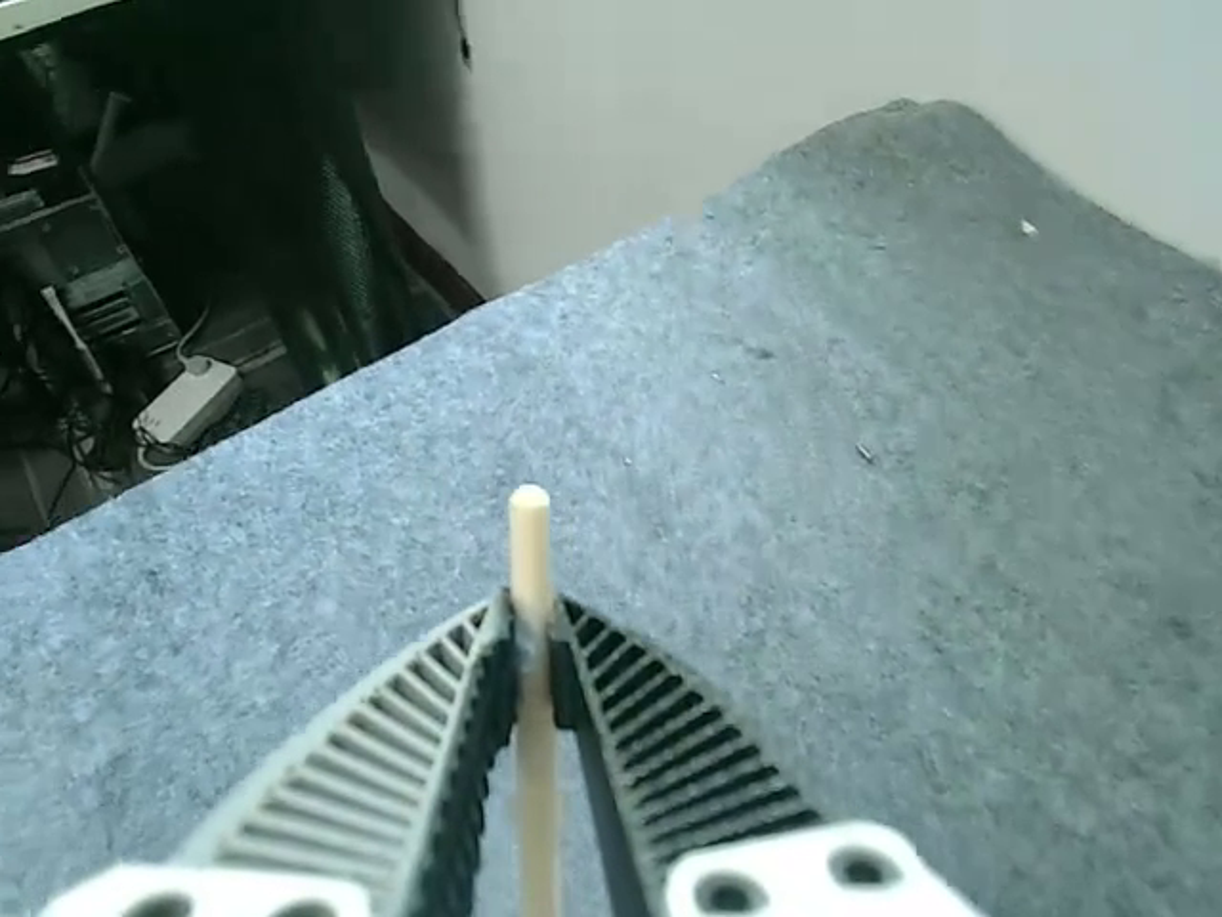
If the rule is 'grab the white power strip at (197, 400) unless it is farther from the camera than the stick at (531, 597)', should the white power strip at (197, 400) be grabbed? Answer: no
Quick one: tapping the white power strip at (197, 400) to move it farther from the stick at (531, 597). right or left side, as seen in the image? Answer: right
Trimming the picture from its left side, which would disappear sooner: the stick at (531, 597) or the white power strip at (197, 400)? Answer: the white power strip
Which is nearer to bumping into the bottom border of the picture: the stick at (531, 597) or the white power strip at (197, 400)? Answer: the stick
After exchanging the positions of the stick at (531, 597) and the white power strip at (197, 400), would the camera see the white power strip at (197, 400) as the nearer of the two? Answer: yes
